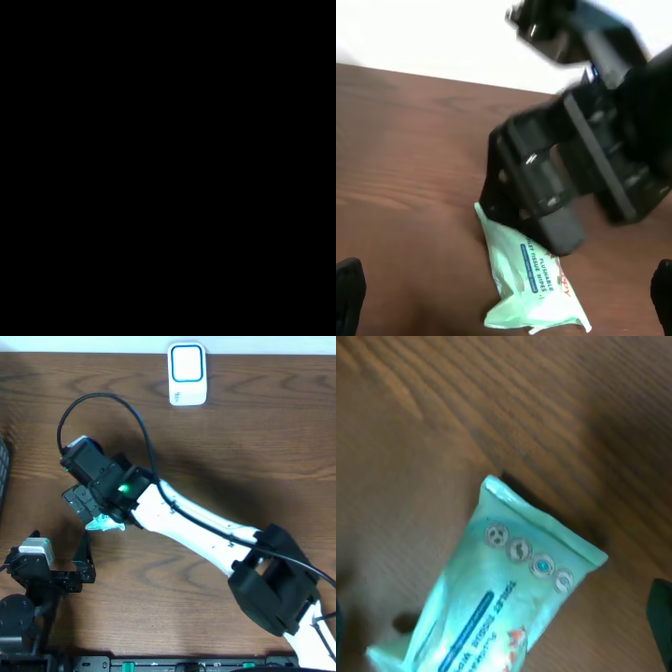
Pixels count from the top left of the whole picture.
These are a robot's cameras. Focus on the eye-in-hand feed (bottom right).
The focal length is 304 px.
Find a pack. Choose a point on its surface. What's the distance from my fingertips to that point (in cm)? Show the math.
Where the fingertips would meet: pixel (485, 614), depth ≈ 9.5 cm
Pack: pixel (503, 581), depth ≈ 16.9 cm
Ahead = object depth - fingertip depth = 16.9 - 9.5 = 7.4 cm
Right of the fingertips ≈ 1.0 cm
Down from the fingertips ≈ 0.9 cm
Distance = √(ahead² + right² + down²) = √(7.4² + 1.0² + 0.9²) = 7.5 cm
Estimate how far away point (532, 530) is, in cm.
17.7
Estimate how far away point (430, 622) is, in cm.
16.0
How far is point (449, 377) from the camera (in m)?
0.216
